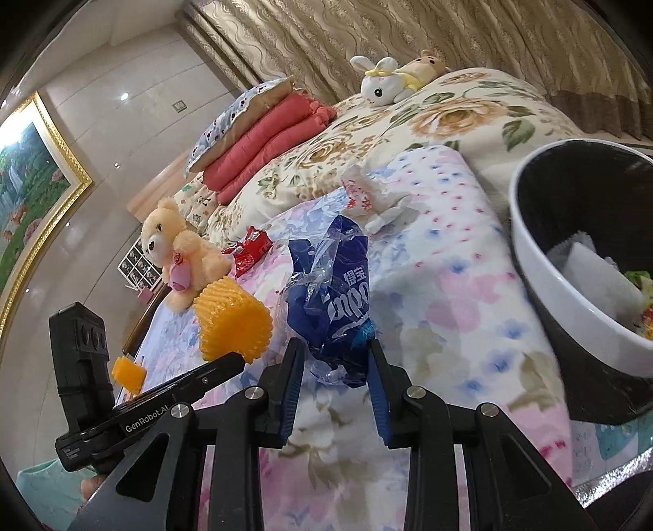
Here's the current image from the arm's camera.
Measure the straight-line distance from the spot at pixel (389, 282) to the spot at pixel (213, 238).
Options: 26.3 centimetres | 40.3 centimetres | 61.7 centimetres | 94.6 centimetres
94.6 centimetres
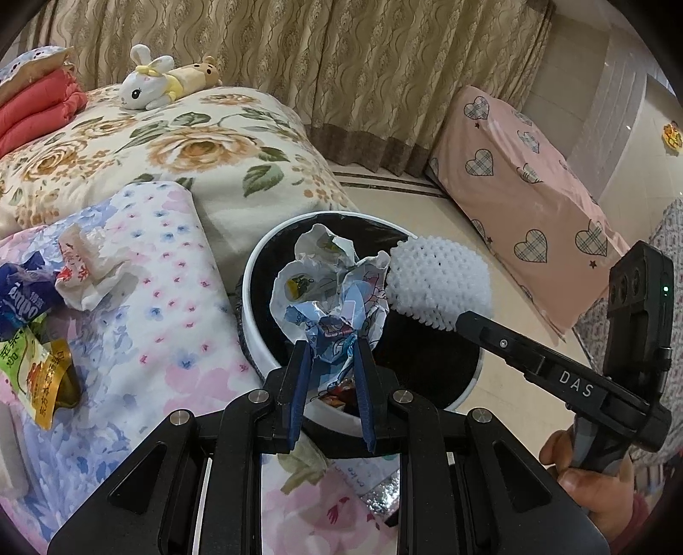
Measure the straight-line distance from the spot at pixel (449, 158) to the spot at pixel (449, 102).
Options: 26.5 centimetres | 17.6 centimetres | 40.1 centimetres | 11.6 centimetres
40.1 centimetres
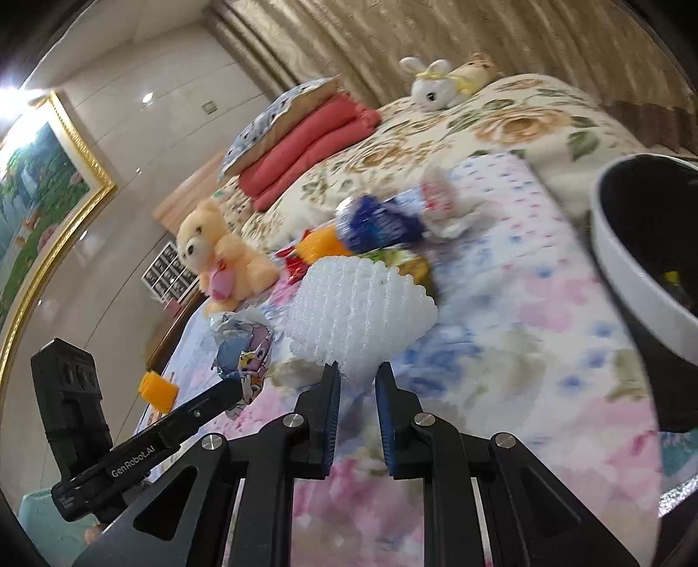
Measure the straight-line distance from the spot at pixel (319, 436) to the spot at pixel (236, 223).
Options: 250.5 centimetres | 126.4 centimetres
126.4 centimetres
